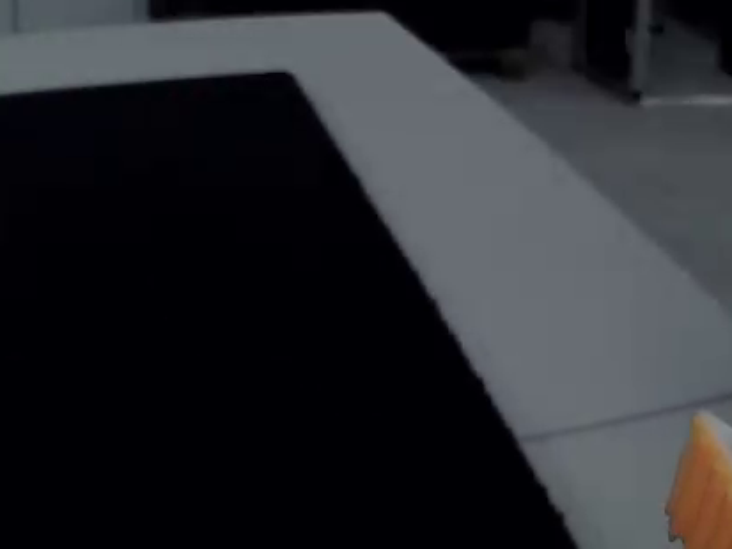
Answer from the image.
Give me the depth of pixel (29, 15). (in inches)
128.4
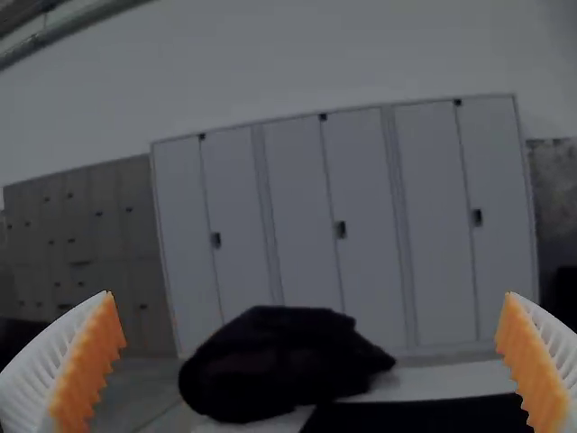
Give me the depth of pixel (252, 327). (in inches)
42.4
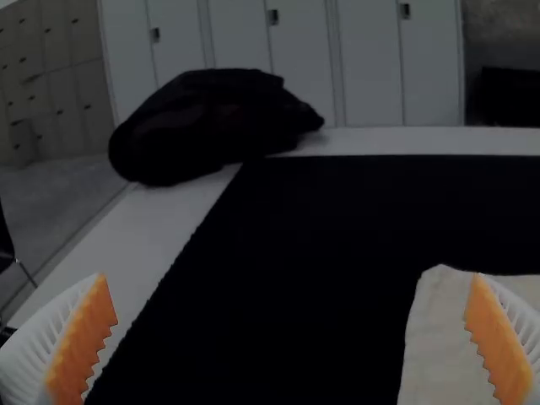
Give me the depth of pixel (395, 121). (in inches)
136.6
